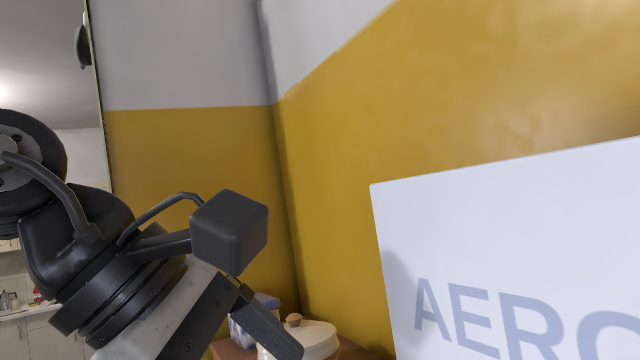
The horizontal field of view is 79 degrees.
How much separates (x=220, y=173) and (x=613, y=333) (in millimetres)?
619

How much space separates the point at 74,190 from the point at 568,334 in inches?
8.40

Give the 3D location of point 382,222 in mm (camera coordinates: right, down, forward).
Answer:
(26, 18, 165)

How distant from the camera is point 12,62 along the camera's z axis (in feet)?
8.717

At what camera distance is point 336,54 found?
0.481 metres

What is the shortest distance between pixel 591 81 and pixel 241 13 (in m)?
0.615

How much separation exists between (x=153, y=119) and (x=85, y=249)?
0.481m

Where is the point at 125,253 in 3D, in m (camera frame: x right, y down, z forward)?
(-0.094, 0.035, 0.189)

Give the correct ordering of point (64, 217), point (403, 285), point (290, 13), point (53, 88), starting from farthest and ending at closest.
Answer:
point (53, 88), point (290, 13), point (64, 217), point (403, 285)

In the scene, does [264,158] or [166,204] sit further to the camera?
[264,158]

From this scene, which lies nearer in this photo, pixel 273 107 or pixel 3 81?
pixel 273 107

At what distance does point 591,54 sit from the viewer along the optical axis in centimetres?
22.5

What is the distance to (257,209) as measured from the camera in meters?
0.156

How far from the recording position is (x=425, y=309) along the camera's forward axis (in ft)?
0.480

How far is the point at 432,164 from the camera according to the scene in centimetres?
35.2

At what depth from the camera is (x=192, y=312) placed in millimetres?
213

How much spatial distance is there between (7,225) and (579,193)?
0.233 meters

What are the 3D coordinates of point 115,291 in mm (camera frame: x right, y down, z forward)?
(-97, 53, 185)

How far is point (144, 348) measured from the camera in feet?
0.605

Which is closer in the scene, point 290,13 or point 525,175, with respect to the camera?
point 525,175

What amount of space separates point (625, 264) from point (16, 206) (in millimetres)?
223

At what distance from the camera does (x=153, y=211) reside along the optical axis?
0.169m

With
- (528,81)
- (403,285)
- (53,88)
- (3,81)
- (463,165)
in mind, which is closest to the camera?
(403,285)
